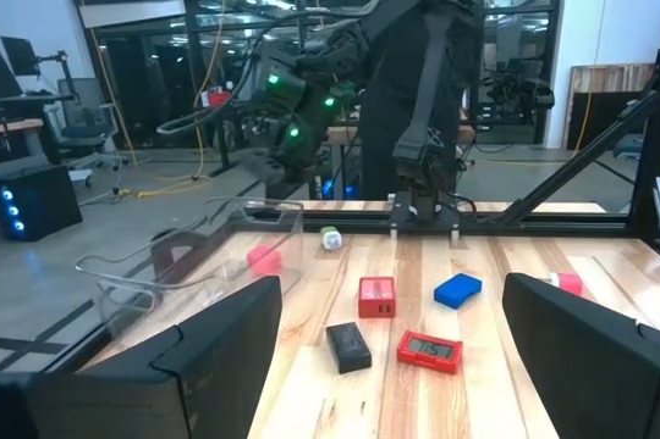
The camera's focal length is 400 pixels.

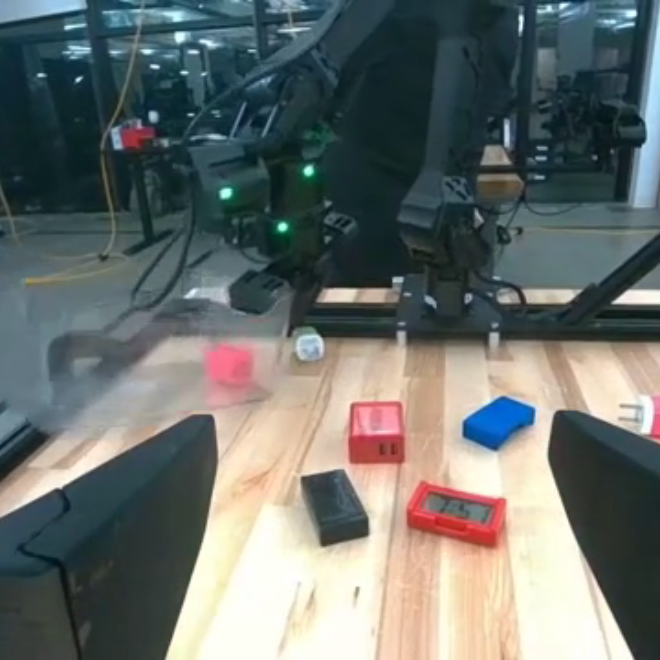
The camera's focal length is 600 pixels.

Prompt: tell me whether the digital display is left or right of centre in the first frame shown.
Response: right

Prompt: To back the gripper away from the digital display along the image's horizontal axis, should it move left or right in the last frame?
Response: left

